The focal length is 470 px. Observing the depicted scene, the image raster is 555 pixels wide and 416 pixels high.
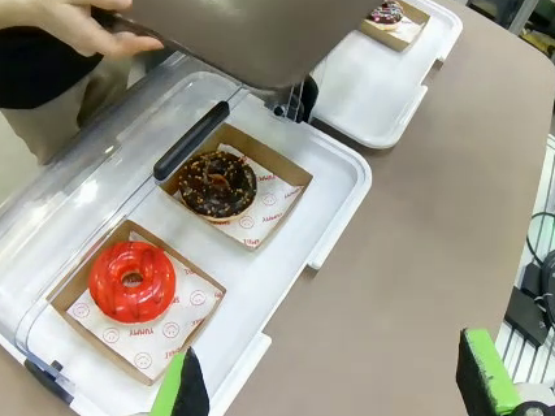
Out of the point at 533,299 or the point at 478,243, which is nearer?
the point at 478,243

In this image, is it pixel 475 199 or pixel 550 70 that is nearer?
pixel 475 199

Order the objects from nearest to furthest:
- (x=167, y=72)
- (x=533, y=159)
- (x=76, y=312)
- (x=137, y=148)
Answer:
(x=76, y=312), (x=137, y=148), (x=167, y=72), (x=533, y=159)

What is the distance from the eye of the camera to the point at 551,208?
0.873m

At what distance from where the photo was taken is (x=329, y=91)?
0.698 metres

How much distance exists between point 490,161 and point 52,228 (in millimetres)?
638

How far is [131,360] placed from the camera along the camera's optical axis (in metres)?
0.456

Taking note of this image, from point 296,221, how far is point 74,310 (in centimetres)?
27.9

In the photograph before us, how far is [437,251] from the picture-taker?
0.594 metres

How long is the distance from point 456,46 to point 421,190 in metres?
0.389

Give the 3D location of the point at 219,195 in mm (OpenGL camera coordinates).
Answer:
(-68, 14, -548)

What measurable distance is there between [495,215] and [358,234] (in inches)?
8.94

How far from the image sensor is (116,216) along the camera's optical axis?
0.539 metres

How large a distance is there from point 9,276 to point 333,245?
37.7 cm

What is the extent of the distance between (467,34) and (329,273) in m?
0.640

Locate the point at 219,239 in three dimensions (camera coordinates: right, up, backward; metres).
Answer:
(-0.068, -0.037, -0.544)

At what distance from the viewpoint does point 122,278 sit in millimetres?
471

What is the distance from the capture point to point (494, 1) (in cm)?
212.1

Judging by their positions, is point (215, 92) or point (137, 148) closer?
point (137, 148)

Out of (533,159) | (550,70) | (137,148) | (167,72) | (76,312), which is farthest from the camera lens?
(550,70)

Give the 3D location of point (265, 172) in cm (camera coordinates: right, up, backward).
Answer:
(-1.5, 4.6, -60.2)

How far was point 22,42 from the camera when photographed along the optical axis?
572 millimetres

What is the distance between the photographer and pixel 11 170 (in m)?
1.534
